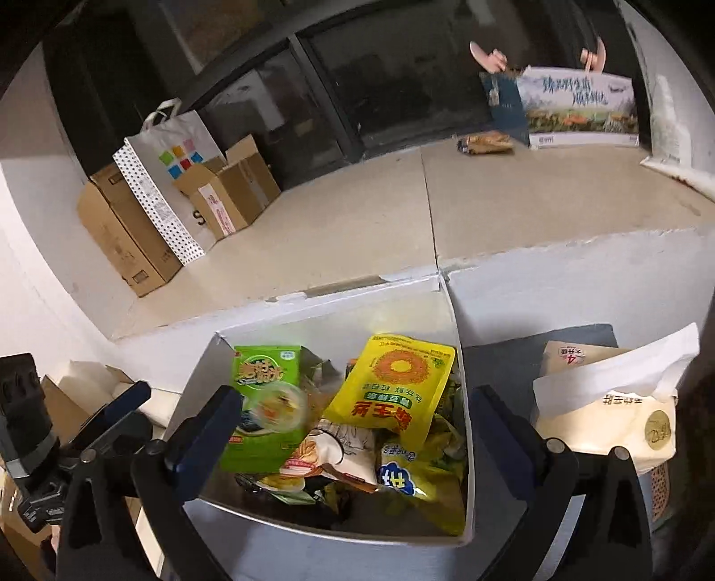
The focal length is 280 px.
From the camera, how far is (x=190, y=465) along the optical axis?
0.066 m

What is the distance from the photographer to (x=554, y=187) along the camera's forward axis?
247 mm

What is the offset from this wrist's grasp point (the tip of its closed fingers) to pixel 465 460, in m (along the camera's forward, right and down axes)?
(0.033, 0.080, 0.071)

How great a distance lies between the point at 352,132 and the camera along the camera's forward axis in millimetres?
635

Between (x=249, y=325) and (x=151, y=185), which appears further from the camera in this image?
(x=151, y=185)

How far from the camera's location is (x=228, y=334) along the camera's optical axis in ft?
1.080

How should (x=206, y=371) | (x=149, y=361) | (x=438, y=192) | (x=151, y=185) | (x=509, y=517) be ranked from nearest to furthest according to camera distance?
(x=509, y=517)
(x=206, y=371)
(x=438, y=192)
(x=151, y=185)
(x=149, y=361)

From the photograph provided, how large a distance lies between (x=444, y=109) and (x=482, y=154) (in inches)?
10.46

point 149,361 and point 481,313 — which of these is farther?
point 149,361

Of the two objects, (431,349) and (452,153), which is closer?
(431,349)

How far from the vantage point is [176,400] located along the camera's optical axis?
665 mm

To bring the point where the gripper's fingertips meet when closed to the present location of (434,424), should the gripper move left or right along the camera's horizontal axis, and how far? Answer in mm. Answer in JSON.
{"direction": "right", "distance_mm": 61}

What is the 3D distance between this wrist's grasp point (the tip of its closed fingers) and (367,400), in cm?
8.4

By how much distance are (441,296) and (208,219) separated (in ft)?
2.083

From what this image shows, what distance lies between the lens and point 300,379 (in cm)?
27.8

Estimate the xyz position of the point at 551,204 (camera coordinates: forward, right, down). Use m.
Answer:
(0.227, 0.219, -0.115)

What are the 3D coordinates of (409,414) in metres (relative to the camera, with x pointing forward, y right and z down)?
(0.194, 0.043, 0.079)

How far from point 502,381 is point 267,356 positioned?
10.02 inches

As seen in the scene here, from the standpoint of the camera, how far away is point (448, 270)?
0.767 feet

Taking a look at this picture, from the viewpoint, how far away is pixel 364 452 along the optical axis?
179 mm

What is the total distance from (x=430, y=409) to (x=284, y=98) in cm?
80.5

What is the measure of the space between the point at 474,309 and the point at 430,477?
168 millimetres

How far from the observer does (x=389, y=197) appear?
0.396 metres

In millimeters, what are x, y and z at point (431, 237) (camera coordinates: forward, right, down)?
(270, 82, -75)

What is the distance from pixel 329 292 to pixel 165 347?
42.8 centimetres

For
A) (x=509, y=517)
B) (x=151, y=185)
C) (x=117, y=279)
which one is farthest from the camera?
(x=117, y=279)

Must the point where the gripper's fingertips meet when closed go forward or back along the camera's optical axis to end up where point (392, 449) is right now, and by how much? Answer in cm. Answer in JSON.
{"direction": "forward", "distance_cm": 4.9}
